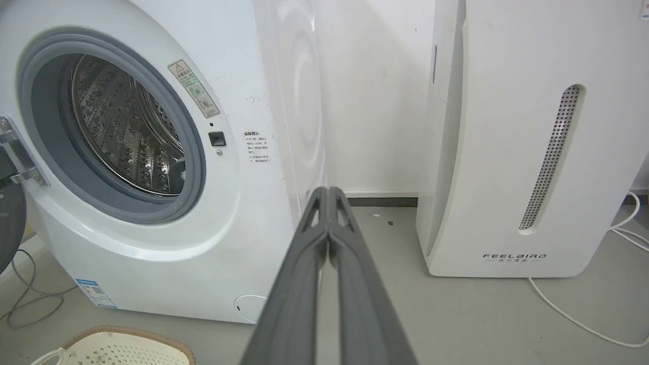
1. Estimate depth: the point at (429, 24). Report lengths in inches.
26.9
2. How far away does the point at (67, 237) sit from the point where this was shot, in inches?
20.4
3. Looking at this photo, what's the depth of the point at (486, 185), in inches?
19.8
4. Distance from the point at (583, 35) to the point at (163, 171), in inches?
35.4
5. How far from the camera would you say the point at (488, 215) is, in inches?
21.3
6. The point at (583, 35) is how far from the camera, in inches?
14.2
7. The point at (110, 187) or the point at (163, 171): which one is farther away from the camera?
point at (163, 171)
